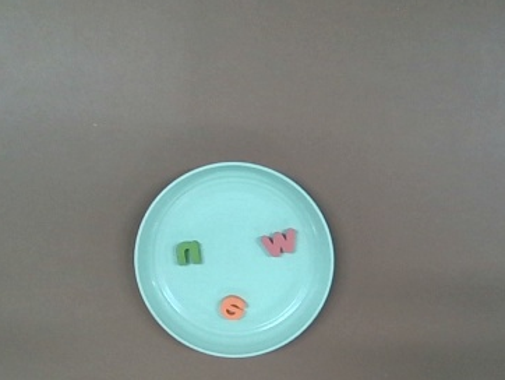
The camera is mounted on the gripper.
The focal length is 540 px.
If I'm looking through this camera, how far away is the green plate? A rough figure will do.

54 cm

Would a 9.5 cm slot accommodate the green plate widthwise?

No

